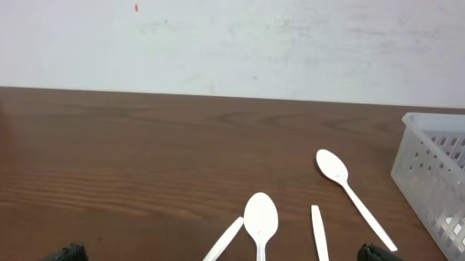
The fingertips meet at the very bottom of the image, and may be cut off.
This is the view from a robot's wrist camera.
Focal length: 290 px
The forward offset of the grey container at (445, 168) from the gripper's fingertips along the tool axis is 0.175 m.
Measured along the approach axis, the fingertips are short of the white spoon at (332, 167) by 0.279 m.
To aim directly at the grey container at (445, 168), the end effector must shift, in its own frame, down.
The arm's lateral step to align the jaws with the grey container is 0.222 m right.
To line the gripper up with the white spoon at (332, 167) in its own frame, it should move 0.156 m right and 0.111 m down.
